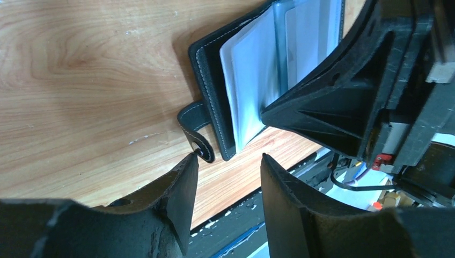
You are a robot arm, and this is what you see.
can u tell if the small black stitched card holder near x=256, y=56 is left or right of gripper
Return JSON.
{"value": "right"}
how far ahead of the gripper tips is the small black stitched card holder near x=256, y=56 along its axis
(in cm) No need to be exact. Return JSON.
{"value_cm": 6}
